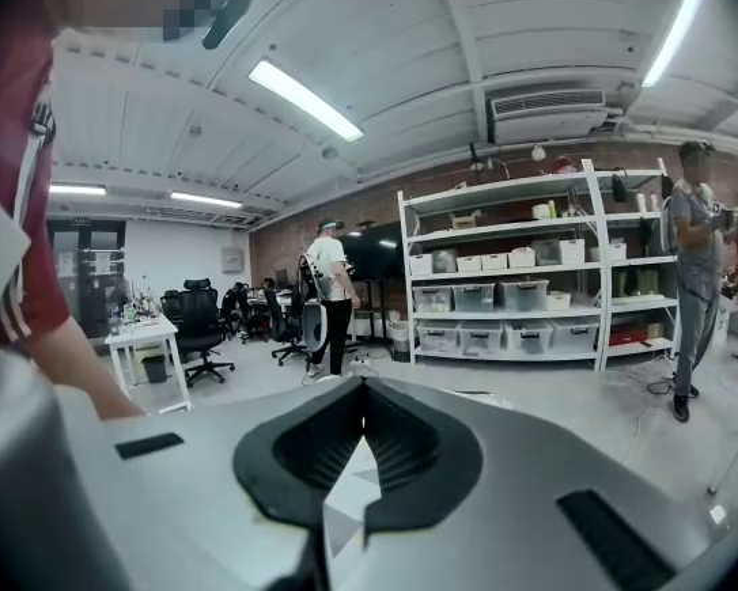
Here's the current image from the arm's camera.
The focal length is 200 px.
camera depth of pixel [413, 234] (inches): 97.8
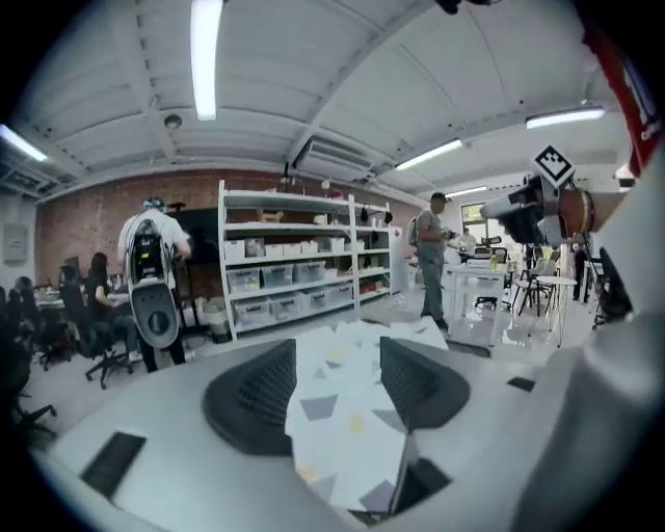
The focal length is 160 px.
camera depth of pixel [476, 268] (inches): 52.7
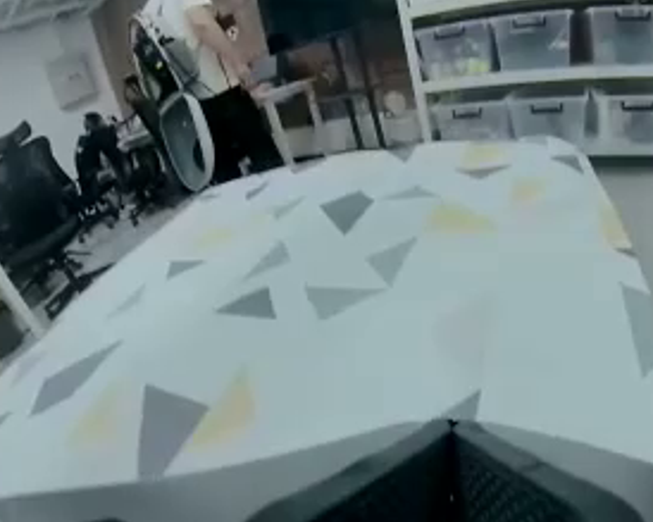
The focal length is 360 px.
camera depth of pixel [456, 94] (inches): 75.2
